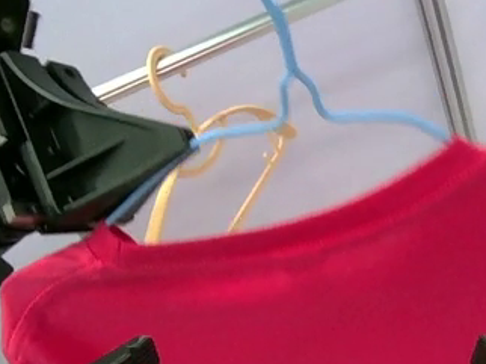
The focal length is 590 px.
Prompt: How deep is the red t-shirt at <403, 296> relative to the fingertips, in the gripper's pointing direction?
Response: 0.135 meters

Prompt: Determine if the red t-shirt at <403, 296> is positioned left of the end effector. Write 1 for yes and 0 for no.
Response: 0

